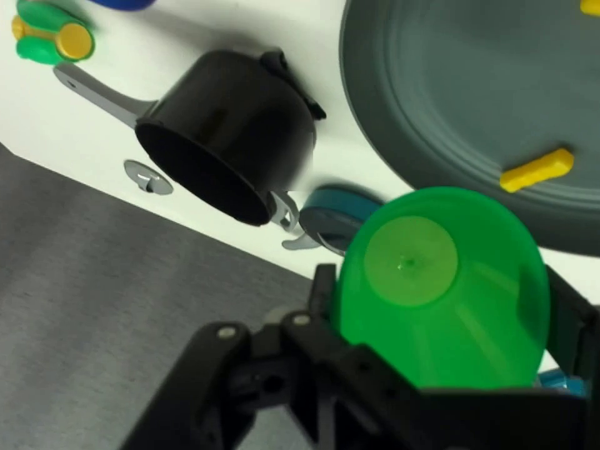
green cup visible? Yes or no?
Yes
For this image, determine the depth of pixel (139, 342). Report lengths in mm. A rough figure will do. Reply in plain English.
1260 mm or so.
